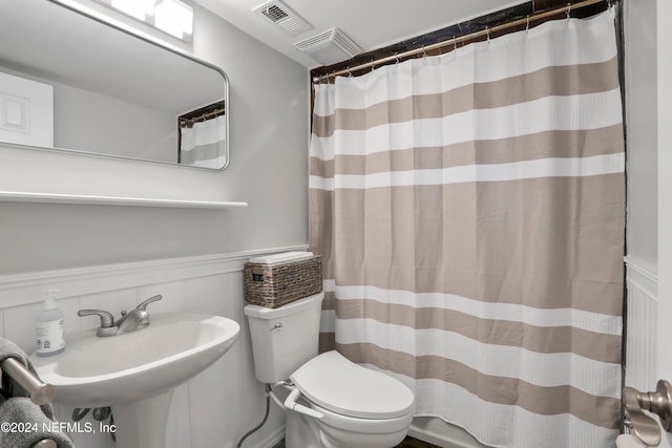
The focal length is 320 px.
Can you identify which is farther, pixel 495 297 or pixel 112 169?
pixel 495 297

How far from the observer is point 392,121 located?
1729mm

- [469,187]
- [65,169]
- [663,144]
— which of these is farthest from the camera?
[469,187]

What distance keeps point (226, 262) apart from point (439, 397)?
1263 mm

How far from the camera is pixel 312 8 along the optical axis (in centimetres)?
144

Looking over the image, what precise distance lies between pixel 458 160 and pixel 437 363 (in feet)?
3.37

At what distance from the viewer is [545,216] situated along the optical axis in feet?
4.32

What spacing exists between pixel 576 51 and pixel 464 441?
1837 mm

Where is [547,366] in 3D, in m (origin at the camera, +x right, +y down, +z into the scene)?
(0.88, 0.59, 1.31)

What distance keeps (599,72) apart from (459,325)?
121cm

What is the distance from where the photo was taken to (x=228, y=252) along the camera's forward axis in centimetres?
151

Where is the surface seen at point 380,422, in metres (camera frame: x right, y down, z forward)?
(0.17, 0.74, 1.17)

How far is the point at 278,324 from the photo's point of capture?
1.46m

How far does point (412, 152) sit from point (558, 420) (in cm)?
134

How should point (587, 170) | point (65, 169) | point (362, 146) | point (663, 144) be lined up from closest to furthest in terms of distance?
point (663, 144) → point (65, 169) → point (587, 170) → point (362, 146)

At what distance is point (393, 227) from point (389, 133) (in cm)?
51

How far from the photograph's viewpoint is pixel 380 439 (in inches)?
46.9

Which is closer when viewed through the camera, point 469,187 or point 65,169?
point 65,169

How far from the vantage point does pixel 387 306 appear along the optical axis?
1.73m

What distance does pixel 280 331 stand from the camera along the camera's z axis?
148 cm

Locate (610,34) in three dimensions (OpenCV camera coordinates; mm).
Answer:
(1047, -725, 1202)

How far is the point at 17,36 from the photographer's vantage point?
3.12 ft

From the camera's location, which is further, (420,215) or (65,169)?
(420,215)
